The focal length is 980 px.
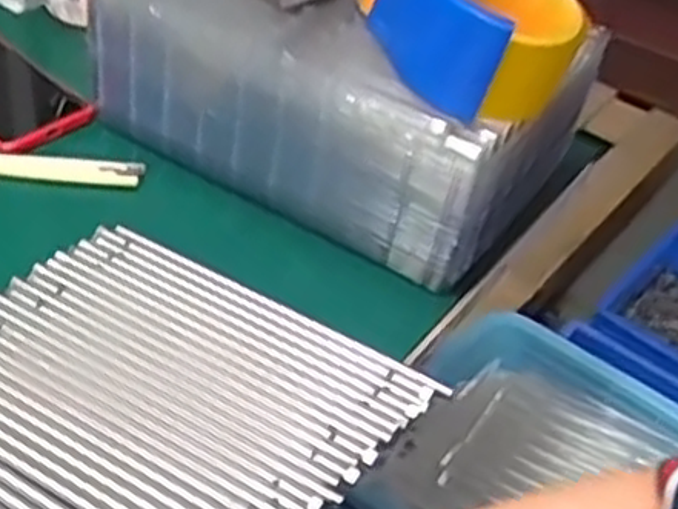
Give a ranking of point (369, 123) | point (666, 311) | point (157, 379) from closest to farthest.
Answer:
point (157, 379) → point (369, 123) → point (666, 311)

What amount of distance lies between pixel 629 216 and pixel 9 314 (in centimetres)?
148.3

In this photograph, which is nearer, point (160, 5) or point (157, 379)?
point (157, 379)

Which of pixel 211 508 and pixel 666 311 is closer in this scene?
pixel 211 508

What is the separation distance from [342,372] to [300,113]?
0.488 ft

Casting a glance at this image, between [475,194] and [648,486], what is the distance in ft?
0.67

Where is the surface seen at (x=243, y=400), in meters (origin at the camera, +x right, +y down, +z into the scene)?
(-0.049, 0.075, 0.497)

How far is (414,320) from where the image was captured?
60.2 centimetres

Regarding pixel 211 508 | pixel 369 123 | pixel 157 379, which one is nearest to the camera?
pixel 211 508

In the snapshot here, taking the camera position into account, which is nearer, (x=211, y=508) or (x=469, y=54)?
(x=211, y=508)

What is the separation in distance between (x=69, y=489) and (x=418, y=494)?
18.19 inches

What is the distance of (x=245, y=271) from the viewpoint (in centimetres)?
64.5

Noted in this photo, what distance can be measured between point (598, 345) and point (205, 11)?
93.1cm

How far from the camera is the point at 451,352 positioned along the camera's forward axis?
96.8 centimetres

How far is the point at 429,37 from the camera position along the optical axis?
0.56m

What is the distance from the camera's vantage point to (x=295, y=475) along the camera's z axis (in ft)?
1.53

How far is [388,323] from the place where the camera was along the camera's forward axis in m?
0.61

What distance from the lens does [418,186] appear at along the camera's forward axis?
55.4 cm

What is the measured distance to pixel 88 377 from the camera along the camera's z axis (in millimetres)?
494

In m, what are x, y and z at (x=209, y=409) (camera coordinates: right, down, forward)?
(-0.066, 0.079, 0.487)

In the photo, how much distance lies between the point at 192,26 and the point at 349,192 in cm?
13.5

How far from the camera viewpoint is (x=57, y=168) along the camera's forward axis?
618mm

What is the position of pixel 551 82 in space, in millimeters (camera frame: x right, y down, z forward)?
(111, -91, 559)
